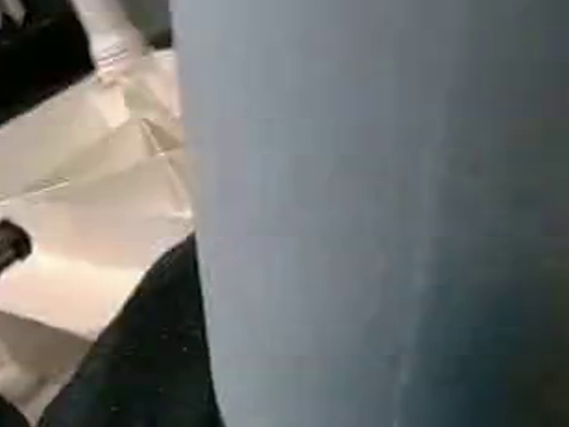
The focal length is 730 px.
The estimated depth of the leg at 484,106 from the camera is 4 centimeters.
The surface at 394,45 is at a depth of 4 centimeters.
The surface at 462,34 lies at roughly 4 centimeters from the camera.
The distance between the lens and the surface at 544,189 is 5 centimeters.
